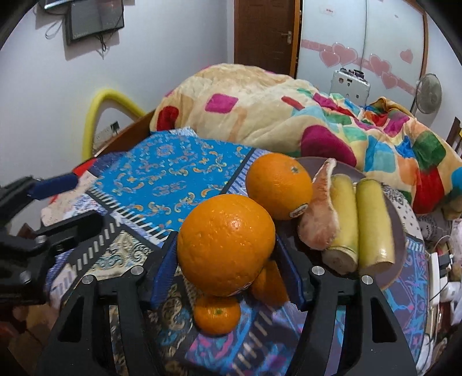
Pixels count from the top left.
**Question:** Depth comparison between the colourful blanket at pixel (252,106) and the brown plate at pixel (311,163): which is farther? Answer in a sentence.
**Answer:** Of the two, the colourful blanket at pixel (252,106) and the brown plate at pixel (311,163), the farther is the colourful blanket.

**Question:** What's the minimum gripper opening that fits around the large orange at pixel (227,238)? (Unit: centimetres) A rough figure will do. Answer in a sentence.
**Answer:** The real-world width of the large orange at pixel (227,238) is close to 5 cm.

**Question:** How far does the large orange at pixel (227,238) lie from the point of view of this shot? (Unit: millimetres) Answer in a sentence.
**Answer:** Measured from the camera, the large orange at pixel (227,238) is 84 mm away.

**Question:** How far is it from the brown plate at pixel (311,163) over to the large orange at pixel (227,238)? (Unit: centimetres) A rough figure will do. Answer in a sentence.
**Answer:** The distance of the brown plate at pixel (311,163) from the large orange at pixel (227,238) is about 19 cm.

